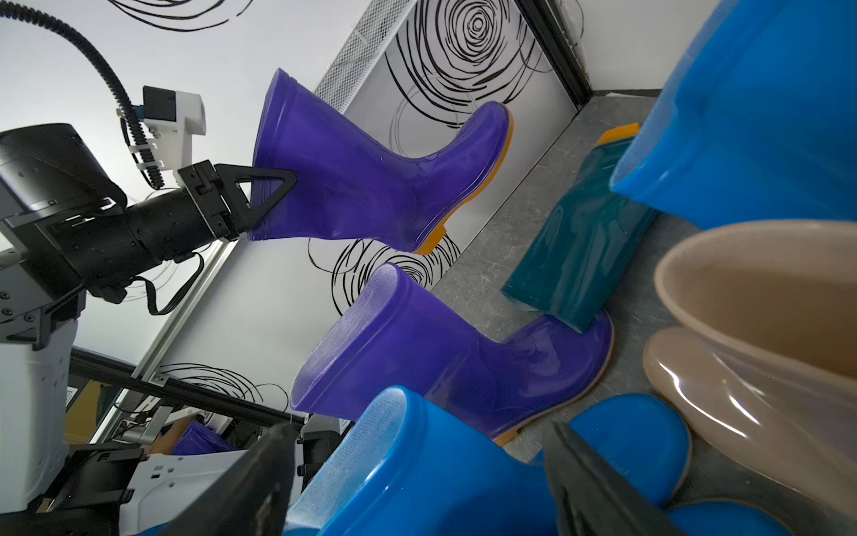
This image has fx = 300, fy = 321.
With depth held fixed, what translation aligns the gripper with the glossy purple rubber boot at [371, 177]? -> Approximately 66 mm to the left and 11 mm up.
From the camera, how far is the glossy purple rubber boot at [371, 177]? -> The glossy purple rubber boot at [371, 177] sits about 389 mm away.
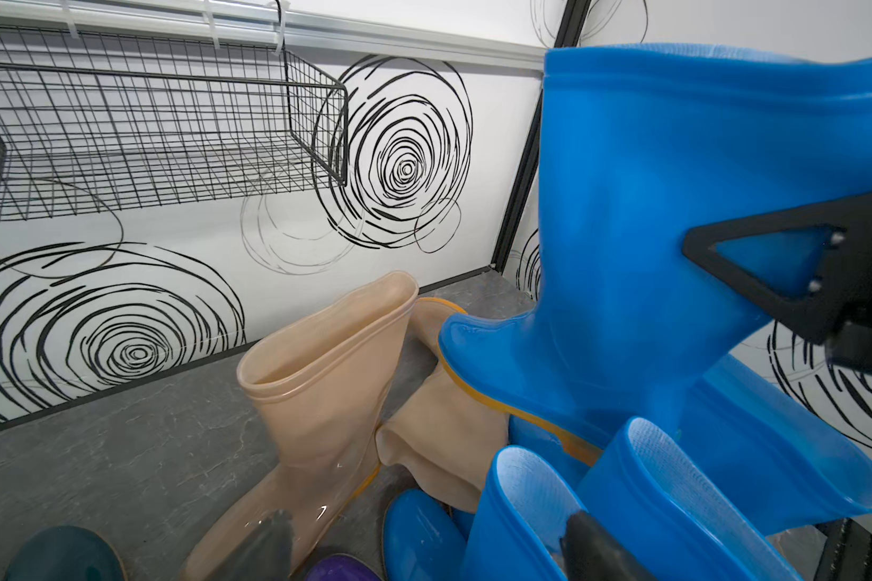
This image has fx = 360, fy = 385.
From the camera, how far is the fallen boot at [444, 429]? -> The fallen boot at [444, 429] sits about 437 mm away.
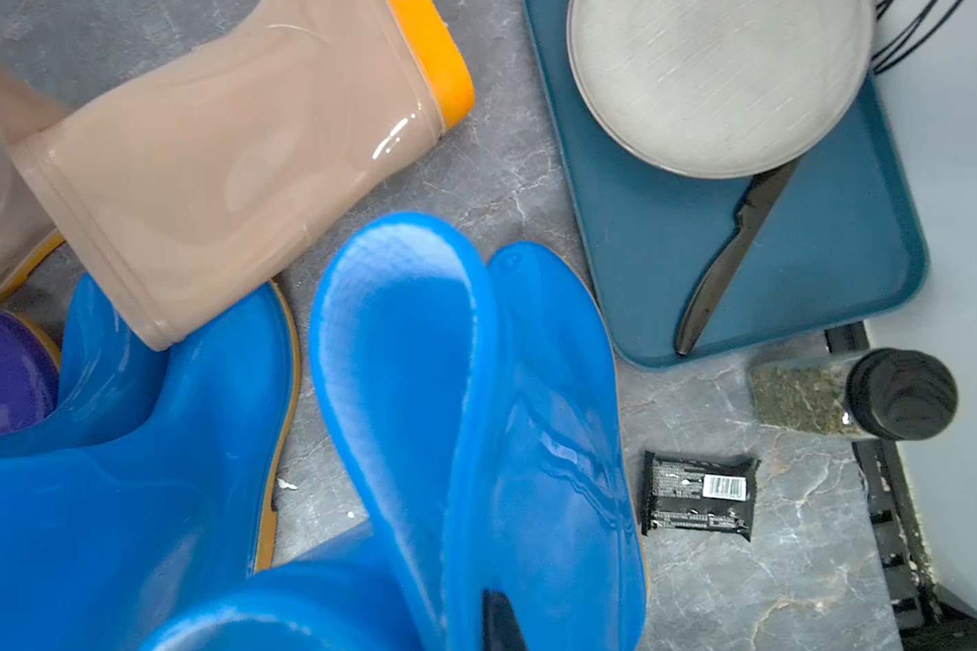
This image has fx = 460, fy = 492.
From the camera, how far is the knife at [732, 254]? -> The knife at [732, 254] sits about 332 mm away.
